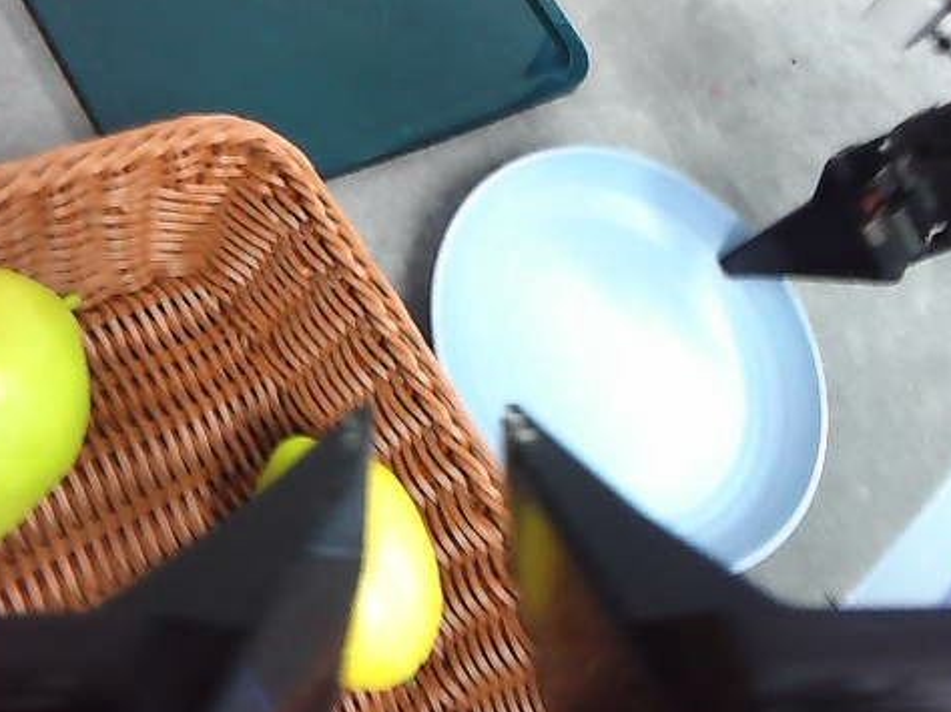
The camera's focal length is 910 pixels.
<question>how far is the lemon at (394,622) off the gripper centerline, left or right?</question>
<answer>Left by 1.4 cm.</answer>
<question>How far is the plate at (586,305) beyond where the jaws currently end, along the gripper axis?</question>
<answer>Around 29.3 cm.</answer>
<question>Where does the plate at (586,305) sit laterally compared with the fingertips?</question>
<answer>Right by 7.0 cm.</answer>
<question>Where along the depth axis is the lemon at (394,622), counting from the camera?</question>
<answer>Around 26.4 cm.</answer>
<question>If the end effector travels 40 cm straight along where it's pointed, does it stop short of the brown wicker basket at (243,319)?</question>
<answer>No.</answer>
<question>quick check: the brown wicker basket left or right of the tool tip</question>
<answer>Left.</answer>
